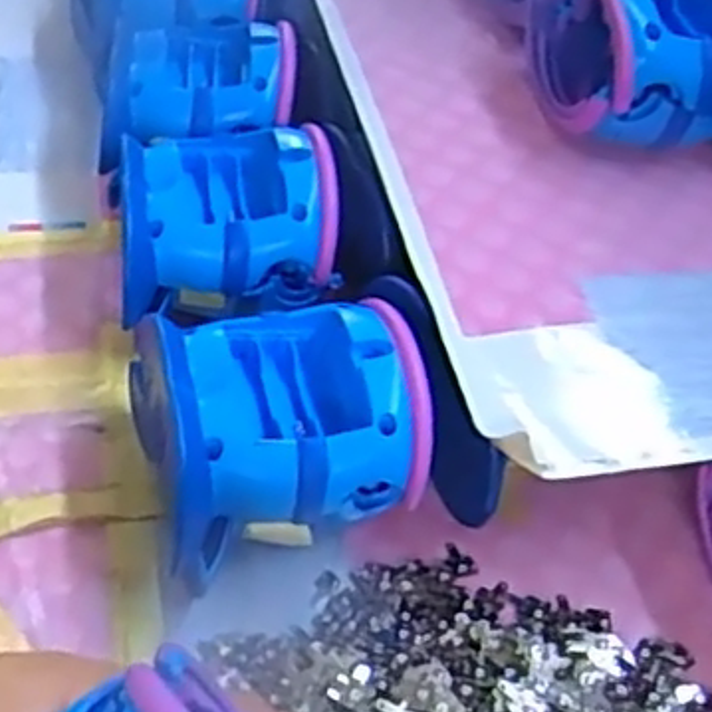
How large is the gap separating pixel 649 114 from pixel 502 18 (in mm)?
114

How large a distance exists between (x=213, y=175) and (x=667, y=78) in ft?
0.60

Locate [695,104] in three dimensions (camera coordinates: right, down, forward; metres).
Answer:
(0.128, -0.096, 0.437)

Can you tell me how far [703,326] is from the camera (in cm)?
39.9

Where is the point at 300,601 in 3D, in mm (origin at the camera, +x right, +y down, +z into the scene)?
(-19, 81, 376)

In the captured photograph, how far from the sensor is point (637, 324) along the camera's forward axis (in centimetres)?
39.5

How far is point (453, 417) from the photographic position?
36.0 centimetres

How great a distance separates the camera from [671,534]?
41.6cm

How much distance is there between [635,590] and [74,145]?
1.073ft

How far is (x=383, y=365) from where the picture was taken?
0.36m

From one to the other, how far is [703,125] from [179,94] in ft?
0.72

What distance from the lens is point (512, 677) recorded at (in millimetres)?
362

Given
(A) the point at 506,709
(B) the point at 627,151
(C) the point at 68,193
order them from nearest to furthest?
(A) the point at 506,709 < (B) the point at 627,151 < (C) the point at 68,193

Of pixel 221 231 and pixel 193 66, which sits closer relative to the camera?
pixel 221 231

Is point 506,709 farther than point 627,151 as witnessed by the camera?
No

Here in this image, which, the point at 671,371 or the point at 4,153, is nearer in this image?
the point at 671,371

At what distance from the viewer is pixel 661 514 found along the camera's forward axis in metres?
0.42

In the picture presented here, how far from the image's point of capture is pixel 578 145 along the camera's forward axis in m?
0.45

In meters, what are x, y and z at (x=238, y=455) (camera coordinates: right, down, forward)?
(-0.037, 0.031, 0.352)

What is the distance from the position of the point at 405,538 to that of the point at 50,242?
210 mm

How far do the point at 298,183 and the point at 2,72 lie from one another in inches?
9.62

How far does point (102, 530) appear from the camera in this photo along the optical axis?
0.38 m

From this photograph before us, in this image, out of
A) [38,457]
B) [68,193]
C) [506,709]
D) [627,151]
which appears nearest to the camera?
[506,709]
